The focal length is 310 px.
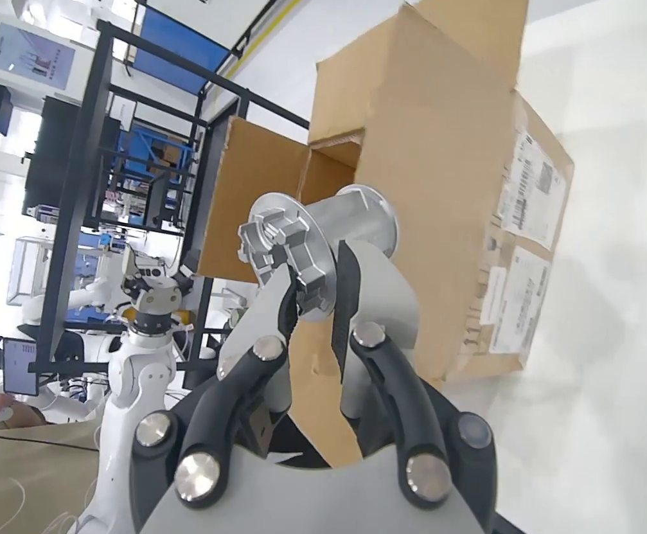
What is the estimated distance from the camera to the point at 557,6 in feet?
2.833

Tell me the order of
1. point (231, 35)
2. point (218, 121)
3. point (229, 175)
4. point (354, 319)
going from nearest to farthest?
point (354, 319), point (229, 175), point (218, 121), point (231, 35)

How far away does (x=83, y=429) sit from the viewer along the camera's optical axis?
0.678 meters

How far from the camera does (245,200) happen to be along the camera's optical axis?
411 mm

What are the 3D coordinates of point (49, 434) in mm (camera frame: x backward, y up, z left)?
(-638, -350, 570)

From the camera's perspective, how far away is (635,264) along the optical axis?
0.268 meters

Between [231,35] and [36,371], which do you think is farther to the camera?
[231,35]

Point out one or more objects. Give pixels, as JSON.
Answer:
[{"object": "box", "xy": [426, 169]}]

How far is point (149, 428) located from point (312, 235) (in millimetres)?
77

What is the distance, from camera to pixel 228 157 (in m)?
0.397

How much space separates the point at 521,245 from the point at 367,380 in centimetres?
25.6

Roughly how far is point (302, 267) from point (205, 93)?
4.684m

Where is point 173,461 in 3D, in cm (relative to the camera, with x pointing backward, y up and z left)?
(-6.9, -4.2, 3.2)

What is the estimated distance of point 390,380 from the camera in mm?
77

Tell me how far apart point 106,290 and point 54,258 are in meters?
0.965

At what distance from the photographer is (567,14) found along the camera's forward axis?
322 mm

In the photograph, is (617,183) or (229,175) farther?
(229,175)

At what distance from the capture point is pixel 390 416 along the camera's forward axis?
0.072 m
